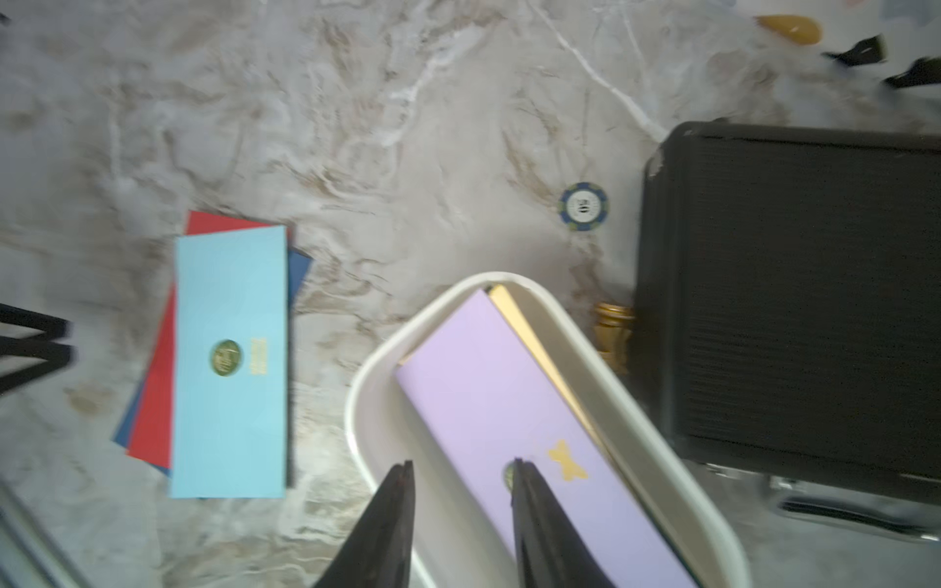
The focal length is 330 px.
**Question:** How wide is the blue-and-green round chip, for grasping purposes in cm?
**Answer:** Something like 4.1 cm.

**Question:** How much distance separates the camera from the red envelope in cm?
**Answer:** Looks like 30.2 cm.

**Question:** What is the distance between the camera and the white storage box in cm?
**Answer:** Depth: 23.0 cm.

**Question:** What's the spatial distance between the blue-and-green round chip located at 583,203 and the red envelope located at 148,446 in cm?
**Answer:** The distance is about 44.1 cm.

**Question:** depth of the blue-and-green round chip
Report lengths in cm.
**Answer:** Maybe 28.2 cm.

